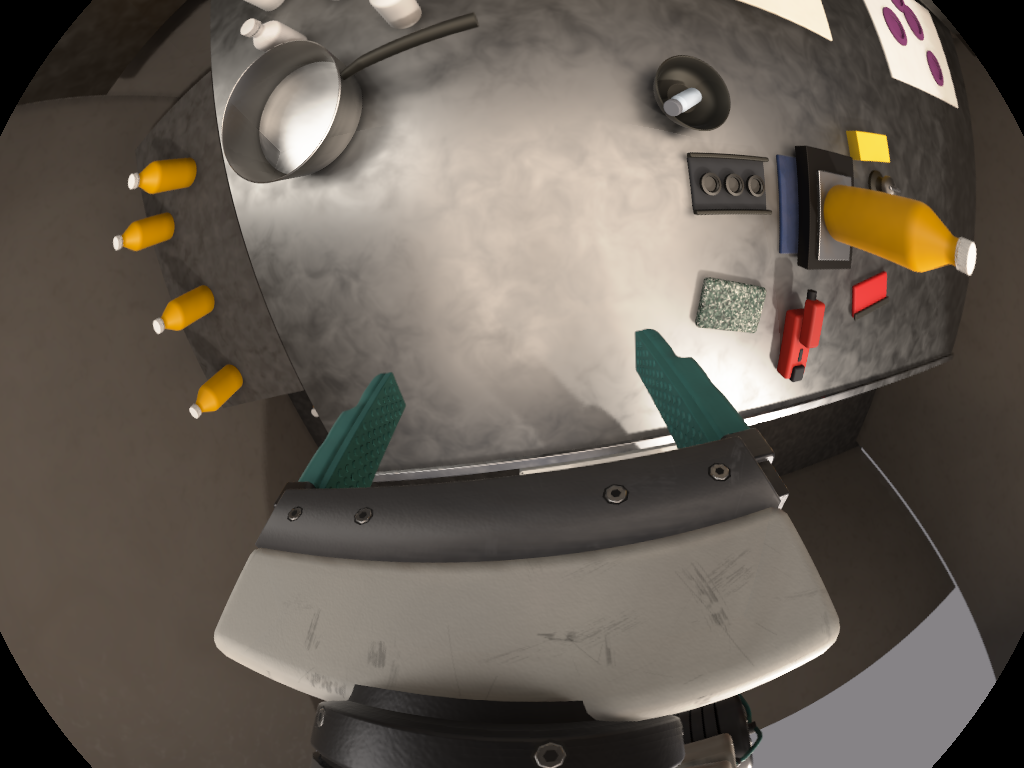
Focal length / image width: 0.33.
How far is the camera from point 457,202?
443 millimetres

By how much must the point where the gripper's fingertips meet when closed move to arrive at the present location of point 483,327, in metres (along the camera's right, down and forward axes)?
(-0.046, -0.085, 0.393)

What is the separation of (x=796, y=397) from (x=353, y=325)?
0.948 m

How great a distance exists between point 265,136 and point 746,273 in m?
0.851

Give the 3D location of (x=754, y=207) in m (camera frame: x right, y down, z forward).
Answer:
(0.394, -0.287, 0.407)

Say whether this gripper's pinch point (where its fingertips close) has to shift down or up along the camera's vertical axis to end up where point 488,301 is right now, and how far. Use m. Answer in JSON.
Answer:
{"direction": "up", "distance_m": 0.122}

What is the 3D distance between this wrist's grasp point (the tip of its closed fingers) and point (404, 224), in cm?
41.7

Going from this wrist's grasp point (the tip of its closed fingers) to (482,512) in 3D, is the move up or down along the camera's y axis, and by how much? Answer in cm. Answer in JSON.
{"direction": "down", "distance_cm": 3.0}

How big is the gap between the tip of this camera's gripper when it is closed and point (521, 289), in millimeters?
386

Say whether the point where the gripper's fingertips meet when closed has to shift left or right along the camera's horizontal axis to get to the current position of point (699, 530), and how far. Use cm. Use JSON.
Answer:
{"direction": "right", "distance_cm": 3.0}

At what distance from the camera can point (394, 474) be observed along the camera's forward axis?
70.8 cm

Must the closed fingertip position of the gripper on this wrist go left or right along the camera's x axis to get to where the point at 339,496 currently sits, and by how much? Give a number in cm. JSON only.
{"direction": "left", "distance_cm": 4.0}

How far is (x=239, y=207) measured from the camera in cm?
41.9

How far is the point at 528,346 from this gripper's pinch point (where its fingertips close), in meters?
0.414

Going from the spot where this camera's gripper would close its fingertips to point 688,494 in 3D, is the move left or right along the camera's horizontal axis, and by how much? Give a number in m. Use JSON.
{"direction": "right", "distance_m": 0.031}

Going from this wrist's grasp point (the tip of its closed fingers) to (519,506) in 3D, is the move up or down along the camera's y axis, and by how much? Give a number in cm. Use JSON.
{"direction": "down", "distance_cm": 2.9}

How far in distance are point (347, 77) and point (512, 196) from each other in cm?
29.3

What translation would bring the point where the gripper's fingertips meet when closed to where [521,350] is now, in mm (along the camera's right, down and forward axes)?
(15, -49, 414)

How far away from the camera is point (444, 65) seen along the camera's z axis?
0.330 m

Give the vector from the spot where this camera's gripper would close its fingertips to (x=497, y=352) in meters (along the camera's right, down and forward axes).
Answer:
(-0.025, -0.046, 0.416)
